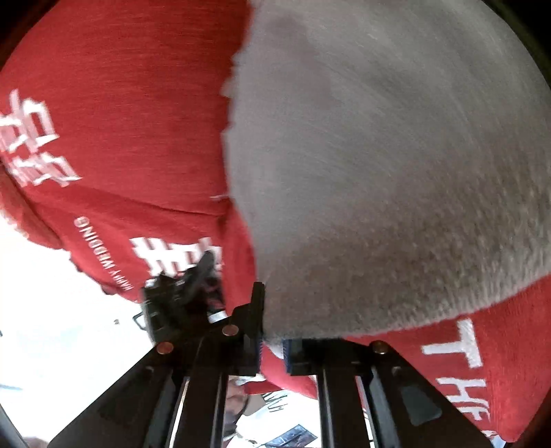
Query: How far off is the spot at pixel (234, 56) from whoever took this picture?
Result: ~0.206 metres
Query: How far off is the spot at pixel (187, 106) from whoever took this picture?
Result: ~0.240 metres
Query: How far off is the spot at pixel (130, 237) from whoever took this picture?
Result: ~0.491 metres
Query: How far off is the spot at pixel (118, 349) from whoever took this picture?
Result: ~1.787 metres
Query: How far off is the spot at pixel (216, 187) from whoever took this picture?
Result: ~0.434 metres
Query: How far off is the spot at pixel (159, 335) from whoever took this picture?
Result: ~0.194 metres
